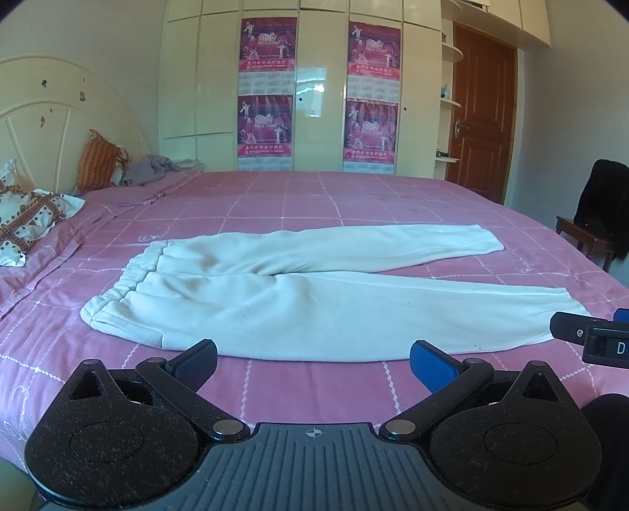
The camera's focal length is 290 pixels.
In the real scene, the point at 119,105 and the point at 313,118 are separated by 4.2 ft, point to point.
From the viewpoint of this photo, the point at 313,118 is 6.1 ft away.
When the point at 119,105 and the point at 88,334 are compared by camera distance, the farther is the point at 119,105.
